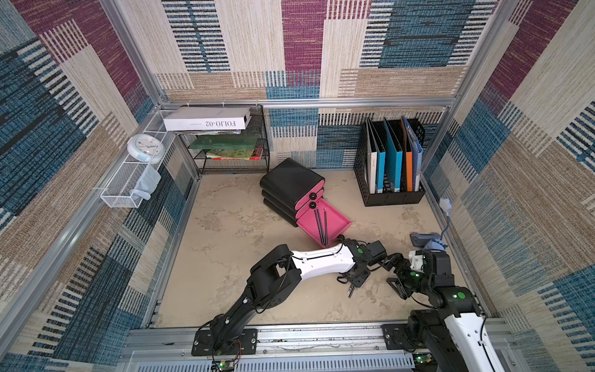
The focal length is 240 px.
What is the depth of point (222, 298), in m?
0.839
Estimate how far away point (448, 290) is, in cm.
55.4
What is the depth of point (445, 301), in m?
0.539
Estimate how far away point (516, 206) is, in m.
0.721
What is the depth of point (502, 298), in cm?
79.1
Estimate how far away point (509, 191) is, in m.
0.747
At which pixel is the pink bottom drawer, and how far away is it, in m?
(337, 222), 1.019 m
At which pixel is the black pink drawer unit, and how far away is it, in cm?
(297, 199), 88.4 cm
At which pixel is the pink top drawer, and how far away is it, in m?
(312, 192), 0.924 m
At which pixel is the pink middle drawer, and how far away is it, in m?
(305, 207), 0.949 m
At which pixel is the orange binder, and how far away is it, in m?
(407, 163), 0.919 m
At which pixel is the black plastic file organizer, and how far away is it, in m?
(385, 167), 0.920 m
